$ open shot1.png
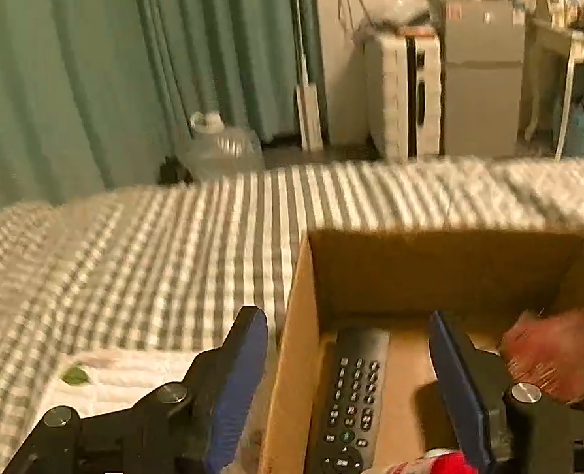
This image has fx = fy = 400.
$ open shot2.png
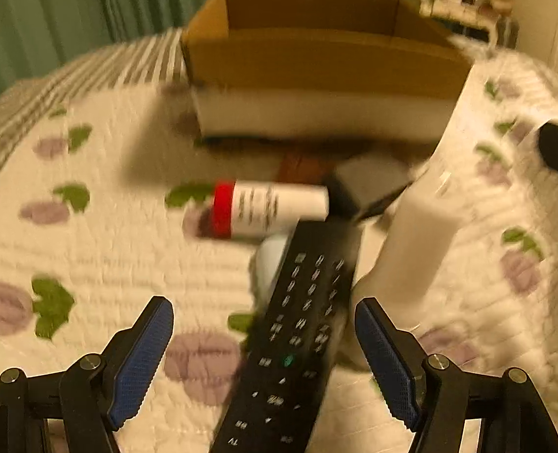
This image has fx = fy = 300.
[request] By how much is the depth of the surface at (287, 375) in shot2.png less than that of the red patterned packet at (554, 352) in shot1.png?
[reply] 4.4in.
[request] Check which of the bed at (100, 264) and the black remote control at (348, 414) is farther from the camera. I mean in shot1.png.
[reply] The bed.
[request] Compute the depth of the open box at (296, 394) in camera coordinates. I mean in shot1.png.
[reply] Roughly 9.6in.
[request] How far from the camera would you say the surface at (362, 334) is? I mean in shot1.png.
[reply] Roughly 12.5in.
